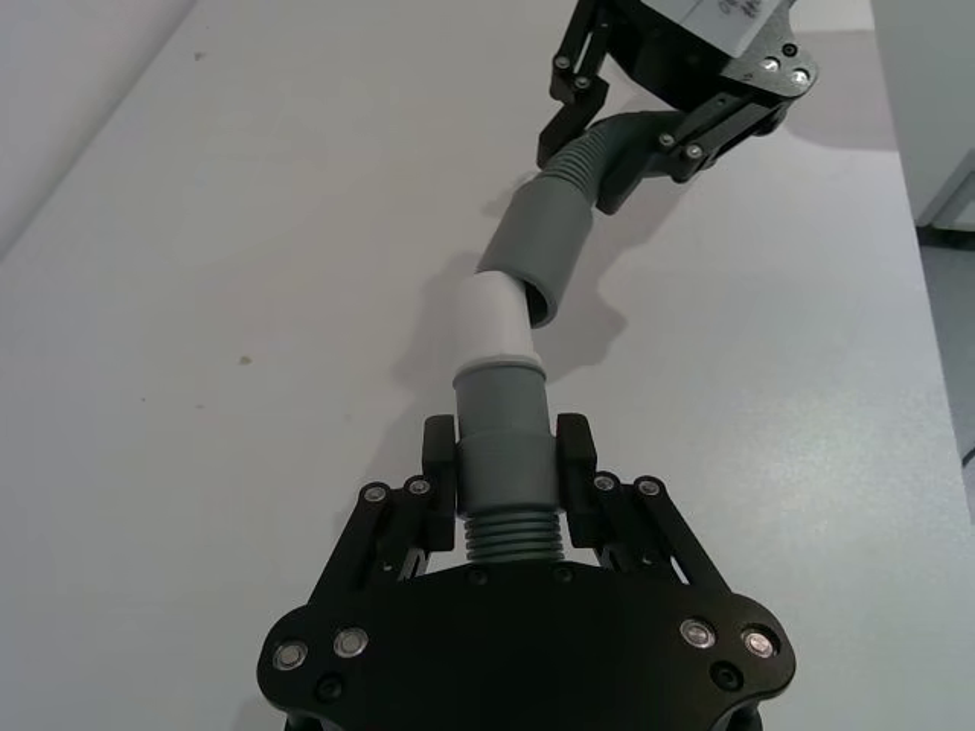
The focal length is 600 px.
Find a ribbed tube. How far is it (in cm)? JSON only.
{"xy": [512, 533], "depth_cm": 14.1}
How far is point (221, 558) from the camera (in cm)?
23.3
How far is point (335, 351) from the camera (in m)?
0.280
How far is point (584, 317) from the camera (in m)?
0.289
